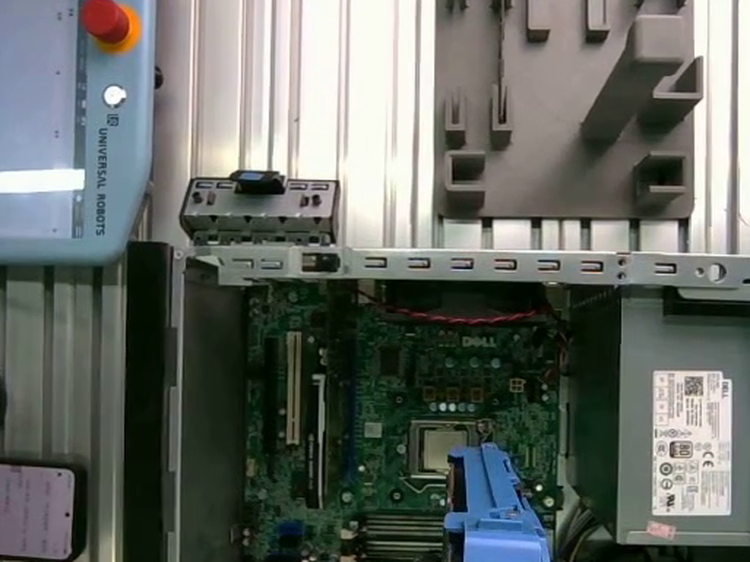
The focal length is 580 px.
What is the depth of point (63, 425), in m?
0.466
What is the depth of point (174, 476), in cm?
30.0
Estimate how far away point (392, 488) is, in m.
0.448
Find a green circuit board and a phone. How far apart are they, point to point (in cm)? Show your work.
Green circuit board: at (401, 391), depth ~ 44.9 cm
Phone: at (37, 496), depth ~ 45.4 cm
Offset in the image plane ~ 30.2 cm
Depth offset = 45.4 - 44.9 = 0.5 cm
Total distance = sqrt(offset in the image plane**2 + depth offset**2) = sqrt(30.2**2 + 0.5**2) = 30.2 cm
